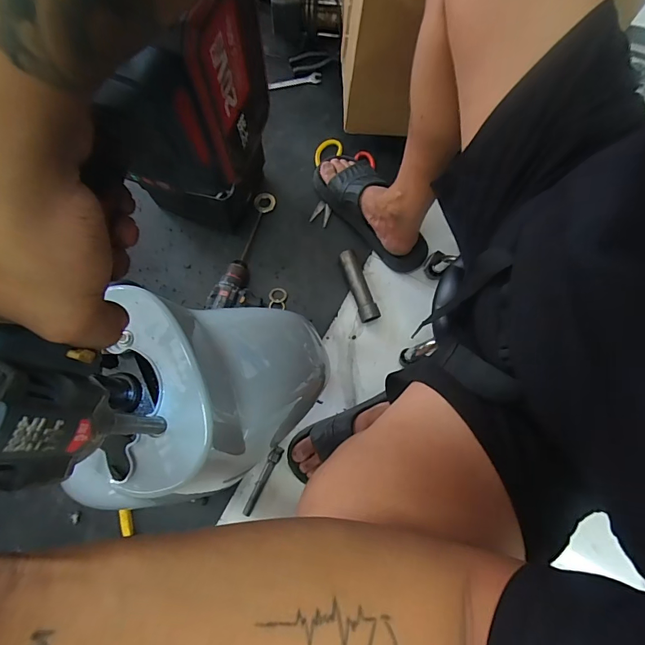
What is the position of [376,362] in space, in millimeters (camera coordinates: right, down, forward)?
(108, 81, 800)

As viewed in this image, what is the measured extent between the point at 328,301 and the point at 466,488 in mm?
551

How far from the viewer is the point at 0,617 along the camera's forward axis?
0.406 feet

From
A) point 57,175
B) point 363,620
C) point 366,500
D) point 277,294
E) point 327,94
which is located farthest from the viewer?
point 327,94

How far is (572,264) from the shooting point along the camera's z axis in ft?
0.883

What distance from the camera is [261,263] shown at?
0.848 metres

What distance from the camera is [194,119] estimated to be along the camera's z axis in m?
0.202

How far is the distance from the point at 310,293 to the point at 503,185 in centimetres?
44.9

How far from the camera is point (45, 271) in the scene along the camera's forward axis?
0.436 feet

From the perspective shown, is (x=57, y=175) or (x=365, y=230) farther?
(x=365, y=230)

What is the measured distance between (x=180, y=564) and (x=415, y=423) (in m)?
0.256

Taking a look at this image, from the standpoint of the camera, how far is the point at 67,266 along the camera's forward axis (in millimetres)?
137

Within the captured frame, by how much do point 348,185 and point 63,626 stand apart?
78.8 centimetres

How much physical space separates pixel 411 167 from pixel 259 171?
35.2 centimetres

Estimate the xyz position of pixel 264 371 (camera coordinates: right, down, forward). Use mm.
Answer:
(-78, 65, 532)

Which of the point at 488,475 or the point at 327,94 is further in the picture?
the point at 327,94

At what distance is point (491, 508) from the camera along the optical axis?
0.314m

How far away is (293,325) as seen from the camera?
2.017 ft

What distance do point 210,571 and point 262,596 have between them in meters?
0.024

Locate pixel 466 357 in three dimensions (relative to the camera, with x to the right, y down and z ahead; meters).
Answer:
(0.150, 0.037, 0.417)

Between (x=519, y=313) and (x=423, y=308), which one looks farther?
(x=423, y=308)

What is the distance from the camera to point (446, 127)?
1.958 ft

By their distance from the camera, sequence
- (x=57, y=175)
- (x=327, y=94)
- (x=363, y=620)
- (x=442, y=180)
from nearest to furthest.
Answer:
1. (x=57, y=175)
2. (x=363, y=620)
3. (x=442, y=180)
4. (x=327, y=94)
